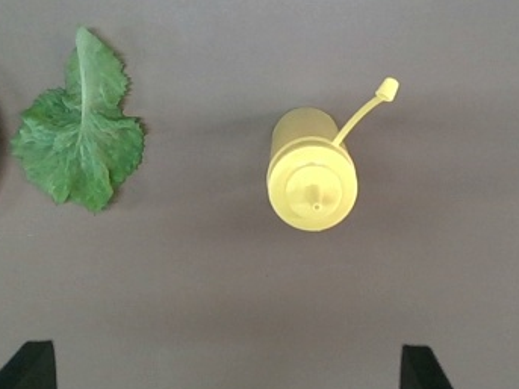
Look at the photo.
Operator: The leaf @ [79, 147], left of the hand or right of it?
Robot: left
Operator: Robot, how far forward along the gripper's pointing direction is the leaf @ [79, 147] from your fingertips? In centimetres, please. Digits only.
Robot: 39.3
